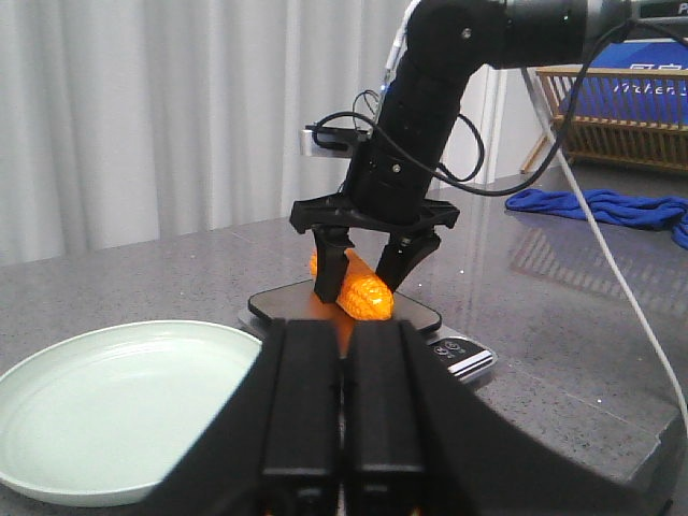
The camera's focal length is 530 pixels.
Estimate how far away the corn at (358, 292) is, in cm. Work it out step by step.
Actual size: about 4.1 cm
Edges: (343, 308), (376, 275)
Apparent size = sqrt((376 - 343)^2 + (308 - 275)^2) = 47 px
Distance = focal length * actual size / apparent size = 530 * 4.1 / 47 = 46.2 cm
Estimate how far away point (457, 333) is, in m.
0.460
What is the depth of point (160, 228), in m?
0.758
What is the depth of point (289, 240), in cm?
76.7
